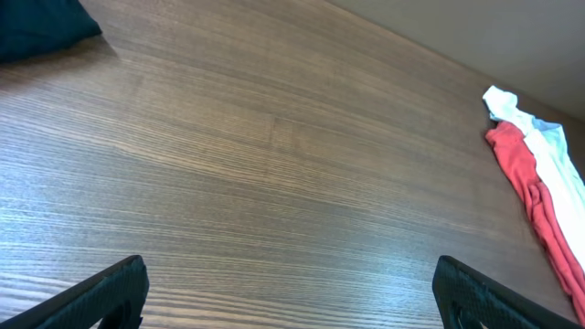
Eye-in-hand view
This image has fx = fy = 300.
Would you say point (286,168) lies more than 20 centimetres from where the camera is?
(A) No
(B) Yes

(B)

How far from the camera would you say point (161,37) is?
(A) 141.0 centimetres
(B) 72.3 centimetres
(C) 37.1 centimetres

(C)

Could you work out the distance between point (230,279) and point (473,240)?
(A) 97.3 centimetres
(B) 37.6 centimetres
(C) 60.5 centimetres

(B)

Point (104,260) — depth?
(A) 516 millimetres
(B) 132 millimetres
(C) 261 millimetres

(C)

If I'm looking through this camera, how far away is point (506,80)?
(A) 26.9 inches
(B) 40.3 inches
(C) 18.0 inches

(A)

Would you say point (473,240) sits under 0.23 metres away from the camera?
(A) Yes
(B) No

(B)

